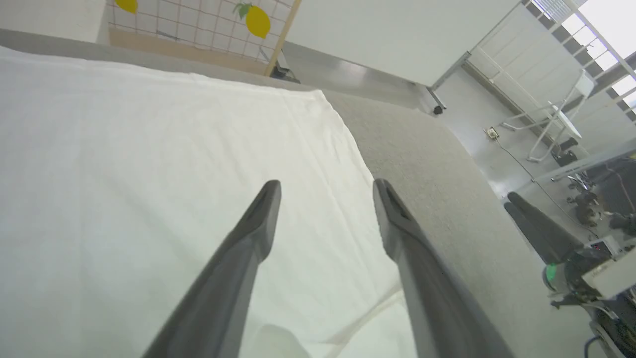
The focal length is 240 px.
| more distant: the point at (472, 267) or the point at (258, 37) | The point at (258, 37). |
| more distant: the point at (265, 71) or the point at (567, 289) | The point at (265, 71). |
| more distant: the point at (57, 218) or the point at (491, 73) | The point at (491, 73). |
| Euclidean distance the point at (491, 73) to the point at (436, 32) | 90.0 inches. |
| the point at (436, 32) z distance from camera | 49.6 inches. |
| the point at (472, 267) to the point at (258, 37) dist | 33.0 inches. |
